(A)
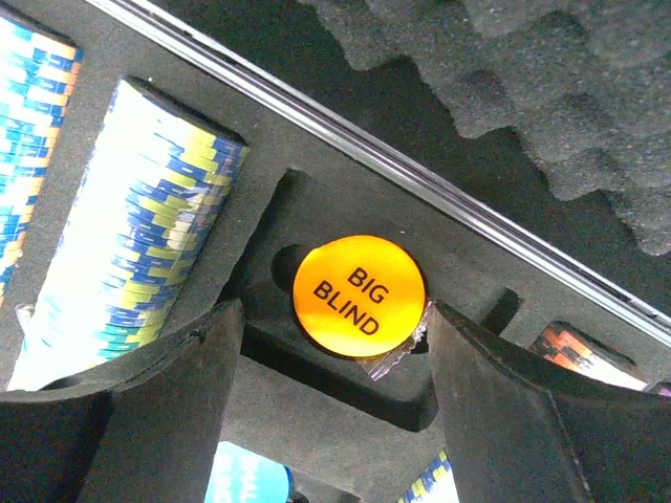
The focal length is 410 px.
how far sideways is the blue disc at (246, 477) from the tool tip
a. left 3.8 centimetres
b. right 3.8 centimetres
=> a
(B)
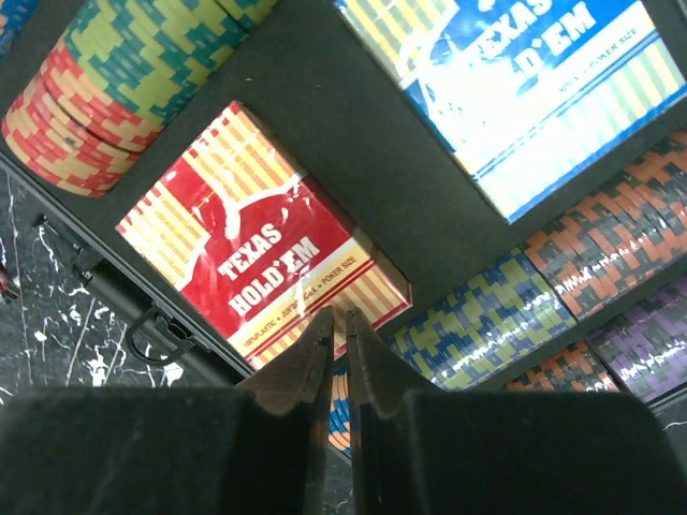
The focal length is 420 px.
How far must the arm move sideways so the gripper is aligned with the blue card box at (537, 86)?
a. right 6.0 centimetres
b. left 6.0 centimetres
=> a
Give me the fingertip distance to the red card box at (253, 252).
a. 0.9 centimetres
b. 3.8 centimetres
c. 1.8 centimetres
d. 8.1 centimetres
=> b
